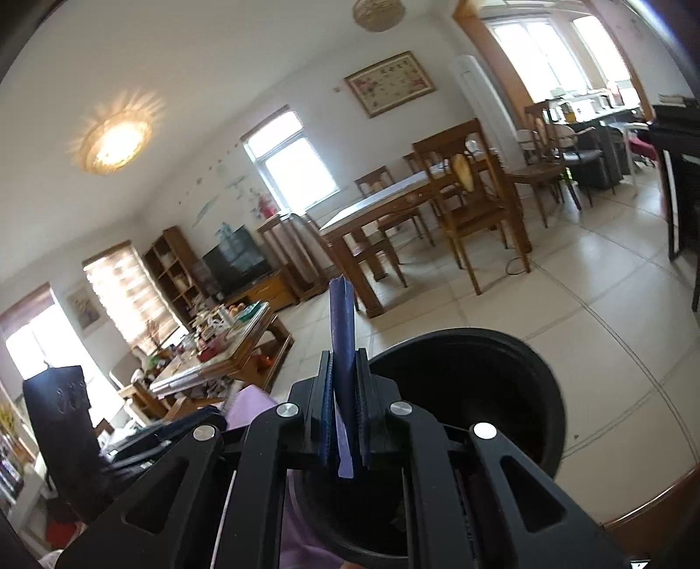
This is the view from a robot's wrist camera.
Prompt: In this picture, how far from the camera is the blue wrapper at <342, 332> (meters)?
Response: 0.111m

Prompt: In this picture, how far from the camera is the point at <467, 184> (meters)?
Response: 1.315m

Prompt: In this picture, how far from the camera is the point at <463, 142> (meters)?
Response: 1.166m

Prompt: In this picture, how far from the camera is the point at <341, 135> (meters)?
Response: 2.888m

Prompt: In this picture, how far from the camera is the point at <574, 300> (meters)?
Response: 0.993m

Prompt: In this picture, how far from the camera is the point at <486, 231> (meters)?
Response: 2.238m

